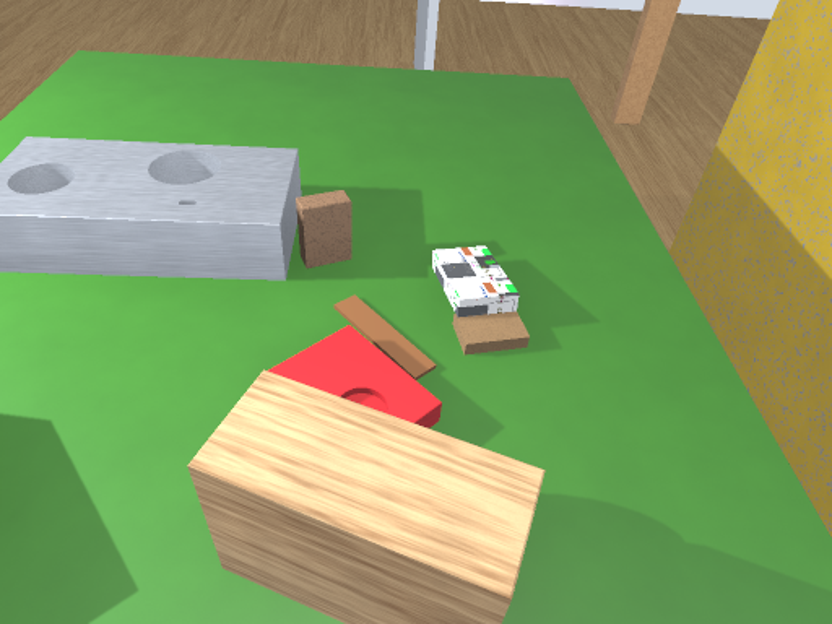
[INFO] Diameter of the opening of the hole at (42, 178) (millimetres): 44
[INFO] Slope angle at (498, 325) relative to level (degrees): 0
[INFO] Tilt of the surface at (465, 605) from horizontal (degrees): 90
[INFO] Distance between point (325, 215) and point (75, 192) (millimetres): 179
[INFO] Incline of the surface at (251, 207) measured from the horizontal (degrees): 0
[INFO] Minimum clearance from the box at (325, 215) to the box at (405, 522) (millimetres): 183
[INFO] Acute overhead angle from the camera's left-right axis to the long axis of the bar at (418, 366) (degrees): 48
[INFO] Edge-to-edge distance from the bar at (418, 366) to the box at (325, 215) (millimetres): 44
